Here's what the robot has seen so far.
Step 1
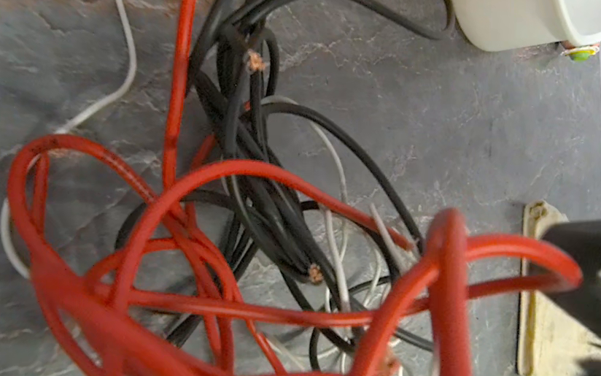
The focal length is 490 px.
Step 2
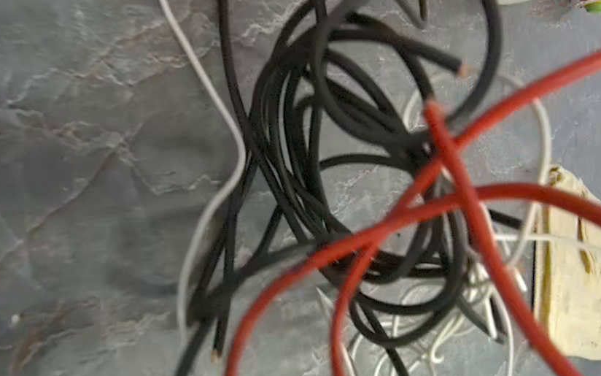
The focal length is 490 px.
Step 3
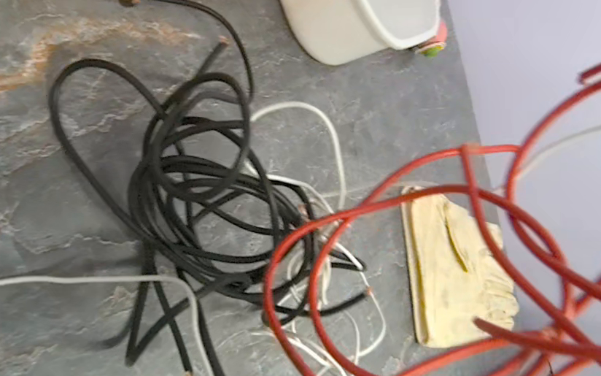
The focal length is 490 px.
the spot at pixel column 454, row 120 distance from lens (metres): 0.612
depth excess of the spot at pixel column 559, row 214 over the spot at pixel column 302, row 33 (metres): 0.324
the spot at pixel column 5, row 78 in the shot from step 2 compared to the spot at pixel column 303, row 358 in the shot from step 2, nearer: spot at pixel column 5, row 78 in the shot from step 2
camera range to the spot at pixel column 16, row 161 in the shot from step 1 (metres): 0.121
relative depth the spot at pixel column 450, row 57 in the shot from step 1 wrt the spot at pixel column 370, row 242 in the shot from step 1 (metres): 0.091
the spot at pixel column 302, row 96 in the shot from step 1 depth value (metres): 0.211
